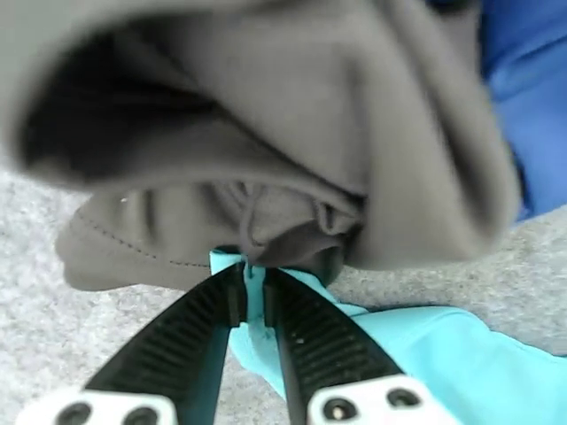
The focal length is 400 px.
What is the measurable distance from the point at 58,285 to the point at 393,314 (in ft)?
0.41

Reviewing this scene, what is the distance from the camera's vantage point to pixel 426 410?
70 mm

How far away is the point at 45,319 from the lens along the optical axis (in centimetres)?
15.7

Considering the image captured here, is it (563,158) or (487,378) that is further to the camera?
(487,378)

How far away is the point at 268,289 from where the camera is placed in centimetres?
11.5

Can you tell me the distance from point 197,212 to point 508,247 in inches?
4.36

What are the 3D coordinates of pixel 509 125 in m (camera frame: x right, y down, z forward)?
(0.058, -0.021, 0.100)

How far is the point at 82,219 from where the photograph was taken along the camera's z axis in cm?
13.0

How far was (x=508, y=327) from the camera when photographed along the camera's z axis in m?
0.16

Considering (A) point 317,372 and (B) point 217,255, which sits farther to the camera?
(B) point 217,255

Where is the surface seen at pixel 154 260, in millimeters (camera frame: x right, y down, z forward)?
(-40, 17, 135)

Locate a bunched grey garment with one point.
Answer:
[267,133]

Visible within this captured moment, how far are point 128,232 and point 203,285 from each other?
0.114 ft

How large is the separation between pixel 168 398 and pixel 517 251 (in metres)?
0.13

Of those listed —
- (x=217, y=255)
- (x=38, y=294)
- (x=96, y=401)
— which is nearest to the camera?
(x=96, y=401)

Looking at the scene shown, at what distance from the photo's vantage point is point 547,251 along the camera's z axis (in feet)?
0.48

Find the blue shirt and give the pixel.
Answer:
(523,106)

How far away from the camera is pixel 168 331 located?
0.10m

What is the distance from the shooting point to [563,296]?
0.509 ft
